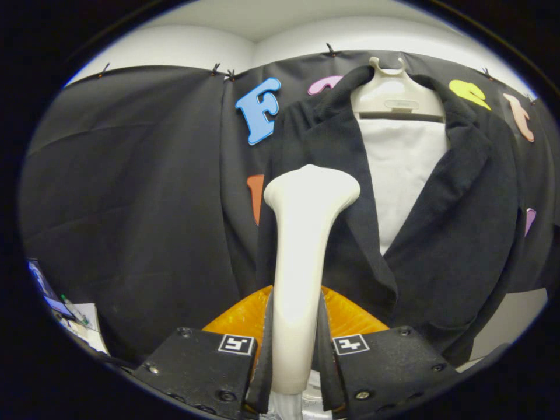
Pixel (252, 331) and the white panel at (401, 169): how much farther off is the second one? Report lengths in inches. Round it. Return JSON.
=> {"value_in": 4}
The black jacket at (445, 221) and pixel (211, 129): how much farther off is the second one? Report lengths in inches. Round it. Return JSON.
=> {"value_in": 24}
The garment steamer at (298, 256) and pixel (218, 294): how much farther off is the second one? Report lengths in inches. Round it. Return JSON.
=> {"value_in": 28}
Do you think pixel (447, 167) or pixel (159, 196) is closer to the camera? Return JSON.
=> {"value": "pixel (447, 167)"}
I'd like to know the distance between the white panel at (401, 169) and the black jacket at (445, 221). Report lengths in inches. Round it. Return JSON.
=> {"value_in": 3}
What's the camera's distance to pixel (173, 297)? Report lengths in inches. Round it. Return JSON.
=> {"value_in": 26}
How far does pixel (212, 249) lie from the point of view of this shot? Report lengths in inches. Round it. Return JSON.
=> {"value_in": 32}
